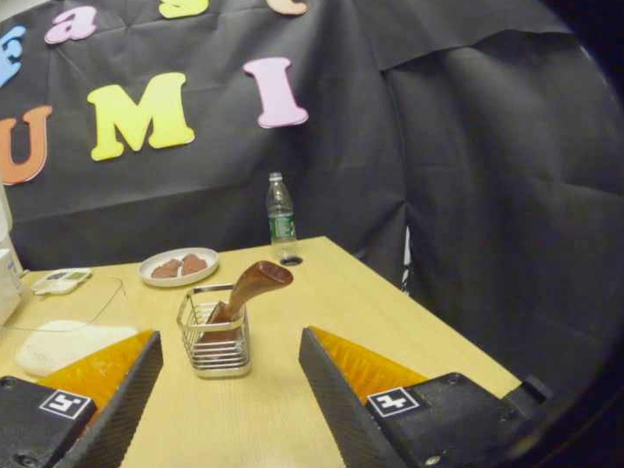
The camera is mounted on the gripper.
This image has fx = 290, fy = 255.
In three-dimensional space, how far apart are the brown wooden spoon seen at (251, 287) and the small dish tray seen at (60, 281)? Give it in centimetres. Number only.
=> 65.2
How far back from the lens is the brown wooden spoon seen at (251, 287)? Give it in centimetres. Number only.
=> 24.6
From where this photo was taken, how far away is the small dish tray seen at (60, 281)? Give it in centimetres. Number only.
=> 50.2
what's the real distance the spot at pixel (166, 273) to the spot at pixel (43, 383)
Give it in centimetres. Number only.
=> 62.1
